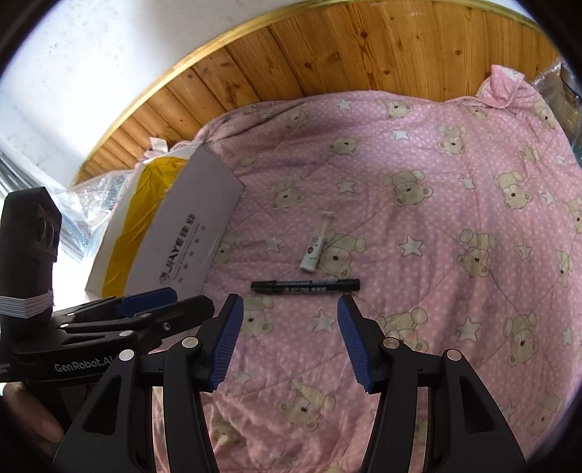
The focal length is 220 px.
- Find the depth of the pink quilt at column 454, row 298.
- I'd say 178 millimeters.
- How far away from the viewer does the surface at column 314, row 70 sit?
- It's roughly 316 millimeters from the lens.
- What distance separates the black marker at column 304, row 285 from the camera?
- Depth: 252 millimeters.
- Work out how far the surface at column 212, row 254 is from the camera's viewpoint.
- Looks like 340 millimeters.
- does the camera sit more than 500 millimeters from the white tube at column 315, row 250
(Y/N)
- N.
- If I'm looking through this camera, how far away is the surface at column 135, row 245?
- Its depth is about 408 millimeters.
